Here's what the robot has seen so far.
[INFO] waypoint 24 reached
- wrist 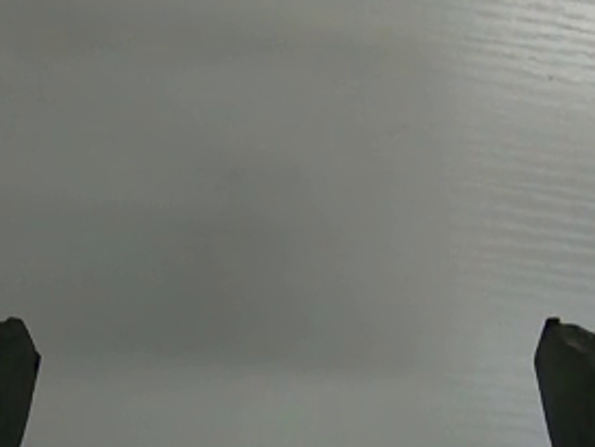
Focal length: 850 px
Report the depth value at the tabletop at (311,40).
Along the camera's viewing axis, the tabletop at (311,40) is 22.8 cm out.
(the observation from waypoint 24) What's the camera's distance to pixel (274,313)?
The range from the camera to pixel (274,313) is 24.9 cm.
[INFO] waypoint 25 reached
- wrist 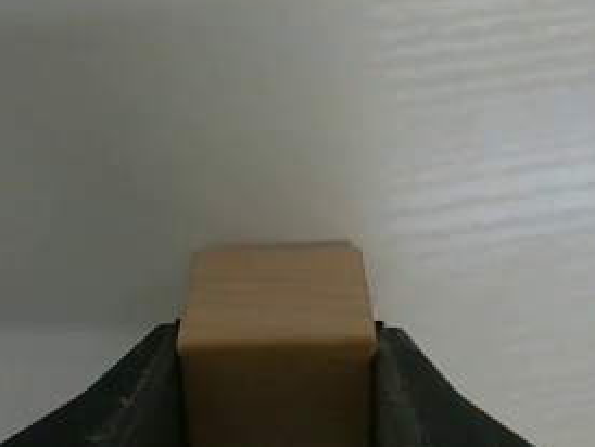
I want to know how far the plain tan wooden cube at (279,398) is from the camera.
From the lens, the plain tan wooden cube at (279,398) is about 12.6 cm away.
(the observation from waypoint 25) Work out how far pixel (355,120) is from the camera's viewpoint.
Pixel (355,120) has a depth from the camera of 14.2 cm.
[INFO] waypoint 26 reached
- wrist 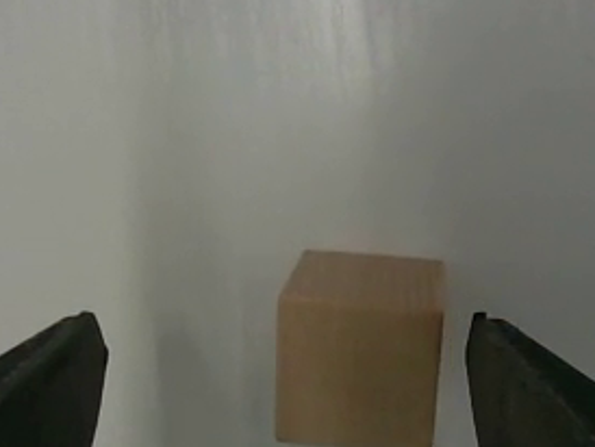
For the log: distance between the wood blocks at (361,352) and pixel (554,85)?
The straight-line distance between the wood blocks at (361,352) and pixel (554,85) is 6.3 cm.
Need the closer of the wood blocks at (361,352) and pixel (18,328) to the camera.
Depth-wise, of the wood blocks at (361,352) and pixel (18,328), the nearer is the wood blocks at (361,352).
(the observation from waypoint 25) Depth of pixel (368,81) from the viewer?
Pixel (368,81) lies at roughly 13.9 cm from the camera.
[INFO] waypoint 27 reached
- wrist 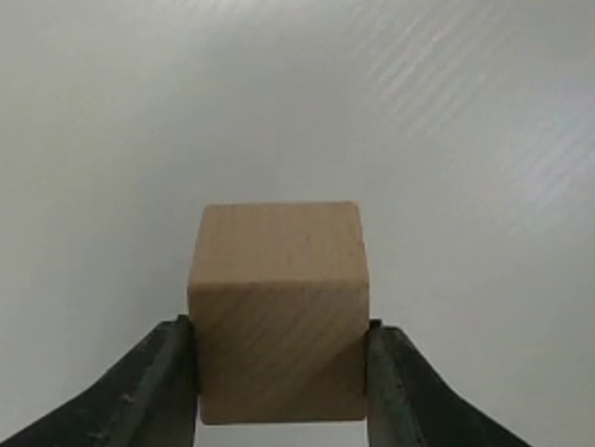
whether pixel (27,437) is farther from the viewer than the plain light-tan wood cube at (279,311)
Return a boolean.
False
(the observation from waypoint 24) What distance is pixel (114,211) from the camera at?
The distance from the camera to pixel (114,211) comes out to 24.5 cm.
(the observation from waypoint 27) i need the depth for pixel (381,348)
From where the picture was taken, pixel (381,348) is about 12.7 cm away.
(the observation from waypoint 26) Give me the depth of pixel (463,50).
Pixel (463,50) appears at a camera distance of 16.3 cm.
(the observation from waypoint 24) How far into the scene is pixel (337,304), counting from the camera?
The depth of pixel (337,304) is 24.8 cm.
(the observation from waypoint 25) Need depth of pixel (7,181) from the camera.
Measured from the camera, pixel (7,181) is 14.2 cm away.
